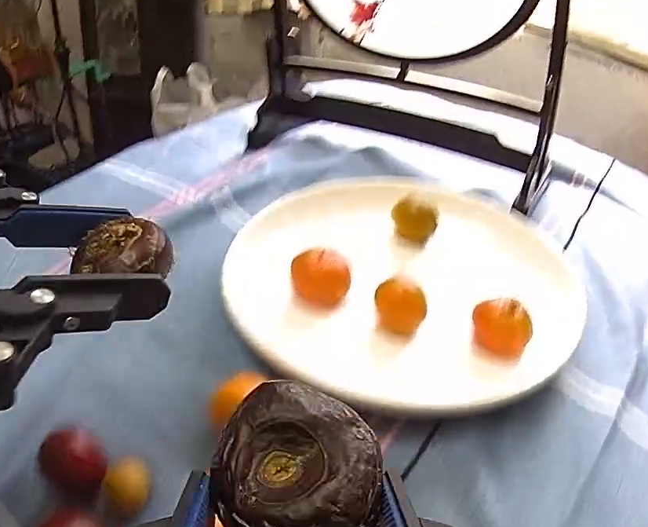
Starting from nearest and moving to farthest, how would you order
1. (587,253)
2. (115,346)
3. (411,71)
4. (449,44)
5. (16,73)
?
(115,346)
(587,253)
(449,44)
(411,71)
(16,73)

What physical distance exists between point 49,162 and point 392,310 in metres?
2.501

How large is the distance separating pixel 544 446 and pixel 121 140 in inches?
76.83

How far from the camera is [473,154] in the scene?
0.514 metres

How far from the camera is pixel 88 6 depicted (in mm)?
1629

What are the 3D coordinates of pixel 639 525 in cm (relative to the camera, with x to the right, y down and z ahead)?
(17.9, 13.1, 19.5)

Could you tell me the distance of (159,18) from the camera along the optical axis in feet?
4.779

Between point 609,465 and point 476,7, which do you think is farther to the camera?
point 476,7

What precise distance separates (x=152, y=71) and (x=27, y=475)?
5.343ft

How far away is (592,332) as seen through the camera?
0.326m

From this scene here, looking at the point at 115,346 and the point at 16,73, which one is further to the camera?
the point at 16,73

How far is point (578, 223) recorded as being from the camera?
0.466 metres

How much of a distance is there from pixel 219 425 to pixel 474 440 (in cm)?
14.0

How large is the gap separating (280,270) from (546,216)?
295 mm

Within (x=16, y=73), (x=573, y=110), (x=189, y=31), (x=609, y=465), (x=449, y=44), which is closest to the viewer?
(x=609, y=465)

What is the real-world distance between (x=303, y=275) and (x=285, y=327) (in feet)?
0.120

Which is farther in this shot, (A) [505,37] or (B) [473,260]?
(A) [505,37]

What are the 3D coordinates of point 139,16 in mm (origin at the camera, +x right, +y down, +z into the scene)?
(-620, -909, 1468)

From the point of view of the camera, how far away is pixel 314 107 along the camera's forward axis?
24.03 inches

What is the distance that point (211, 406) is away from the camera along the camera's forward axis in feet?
0.812

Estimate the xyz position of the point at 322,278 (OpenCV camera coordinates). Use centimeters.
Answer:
(-0.1, 1.0, 31.9)

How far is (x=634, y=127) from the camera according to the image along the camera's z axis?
3.064 ft

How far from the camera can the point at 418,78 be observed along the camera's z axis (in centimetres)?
51.5
